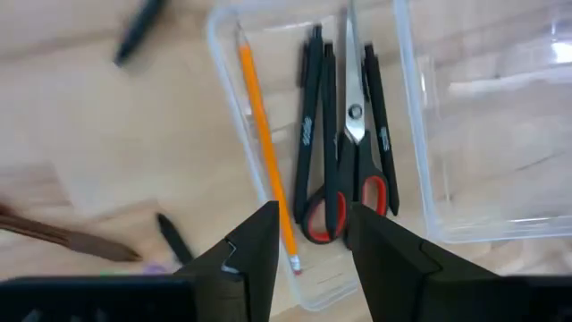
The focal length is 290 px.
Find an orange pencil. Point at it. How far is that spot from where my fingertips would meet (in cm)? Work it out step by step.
Where the fingertips would meet: at (315, 214), depth ≈ 11.0 cm
Orange pencil: at (248, 70), depth ≈ 19.5 cm
Forward = object depth - fingertip depth = 19.5 - 11.0 = 8.5 cm
Right of the fingertips ≈ -3.7 cm
Down from the fingertips ≈ -8.2 cm
Straight-line distance = √(forward² + right² + down²) = √(8.5² + (-3.7)² + (-8.2)²) = 12.4 cm
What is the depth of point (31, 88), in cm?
16.3
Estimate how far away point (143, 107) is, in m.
0.183
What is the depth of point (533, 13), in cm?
27.5
